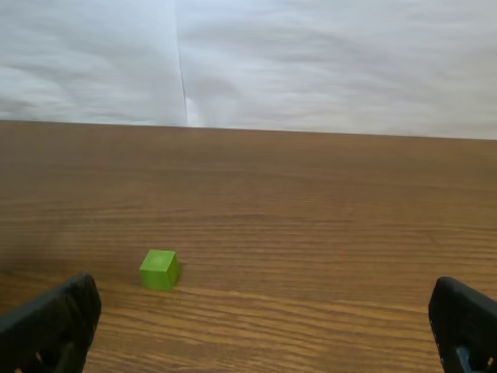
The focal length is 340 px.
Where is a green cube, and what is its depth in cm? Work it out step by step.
Position in the image: (158, 268)
Edge pixels: (140, 269), (178, 271)
Apparent size = √((178 - 140)² + (271 - 269)²) = 38 px
Actual size ≈ 3.5 cm
Depth = focal length × actual size / apparent size = 340 × 3.5 / 38 = 31.3 cm
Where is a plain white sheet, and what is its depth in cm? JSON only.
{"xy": [51, 60], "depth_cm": 62.9}
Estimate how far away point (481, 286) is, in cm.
31.9
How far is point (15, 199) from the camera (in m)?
0.457
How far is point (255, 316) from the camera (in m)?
0.295
